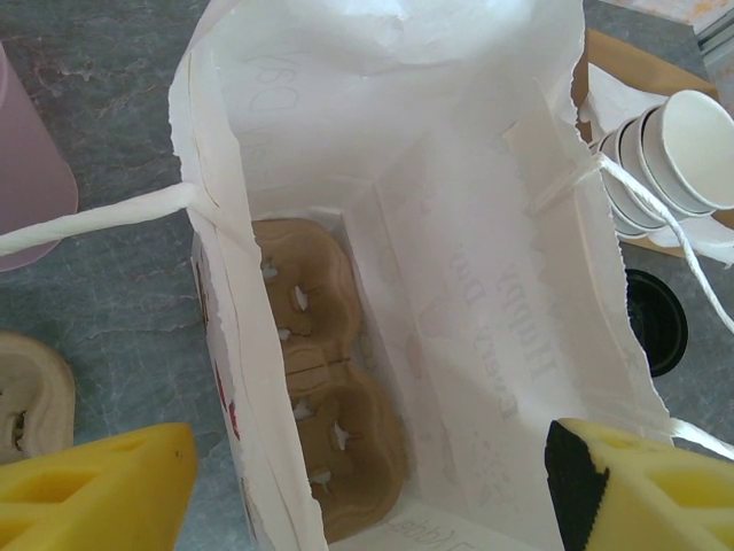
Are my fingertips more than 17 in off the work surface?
no

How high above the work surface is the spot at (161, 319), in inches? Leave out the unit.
0.0

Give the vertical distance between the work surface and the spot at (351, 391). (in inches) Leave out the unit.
1.5

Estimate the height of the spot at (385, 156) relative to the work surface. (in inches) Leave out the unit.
5.8

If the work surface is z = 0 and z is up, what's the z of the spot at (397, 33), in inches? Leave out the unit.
9.5

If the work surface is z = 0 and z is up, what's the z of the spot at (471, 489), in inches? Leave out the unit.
4.7

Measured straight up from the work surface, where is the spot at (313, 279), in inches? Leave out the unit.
1.2

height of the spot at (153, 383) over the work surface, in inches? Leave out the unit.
0.0

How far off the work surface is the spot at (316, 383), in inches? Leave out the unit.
0.9

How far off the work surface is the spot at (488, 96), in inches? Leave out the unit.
8.8

